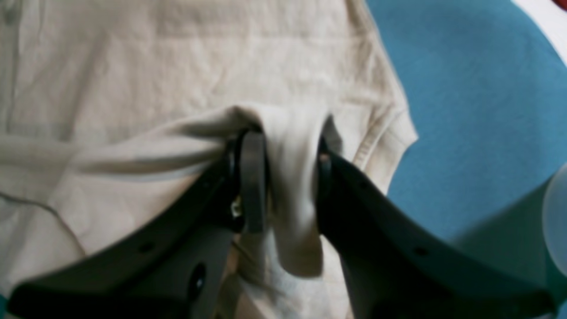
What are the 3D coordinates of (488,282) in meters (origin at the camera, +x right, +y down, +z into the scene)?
(0.039, 0.024, 0.046)

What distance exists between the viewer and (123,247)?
0.187 feet

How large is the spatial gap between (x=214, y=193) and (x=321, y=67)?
138 millimetres

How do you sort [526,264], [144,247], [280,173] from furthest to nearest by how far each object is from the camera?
[526,264] → [280,173] → [144,247]

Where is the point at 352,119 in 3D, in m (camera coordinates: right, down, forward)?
(0.048, -0.028, 0.170)

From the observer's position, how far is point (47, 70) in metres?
0.196

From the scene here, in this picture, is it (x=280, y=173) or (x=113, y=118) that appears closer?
(x=280, y=173)

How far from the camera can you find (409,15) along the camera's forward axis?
0.183 meters

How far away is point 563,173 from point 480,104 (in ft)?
0.221

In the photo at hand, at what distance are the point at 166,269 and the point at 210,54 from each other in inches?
6.74

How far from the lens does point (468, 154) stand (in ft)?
0.538

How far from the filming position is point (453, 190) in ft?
0.528

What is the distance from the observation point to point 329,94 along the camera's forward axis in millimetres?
175

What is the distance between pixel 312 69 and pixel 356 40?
0.040m

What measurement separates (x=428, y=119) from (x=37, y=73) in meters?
0.308

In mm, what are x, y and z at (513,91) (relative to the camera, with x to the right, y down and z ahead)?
(161, -48, 169)

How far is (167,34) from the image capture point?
0.190 metres

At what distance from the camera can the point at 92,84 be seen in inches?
7.44

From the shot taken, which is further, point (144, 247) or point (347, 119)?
point (347, 119)

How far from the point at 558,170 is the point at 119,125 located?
1.007ft

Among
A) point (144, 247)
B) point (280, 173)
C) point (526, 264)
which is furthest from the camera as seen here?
point (526, 264)

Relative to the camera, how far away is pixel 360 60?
6.95 inches
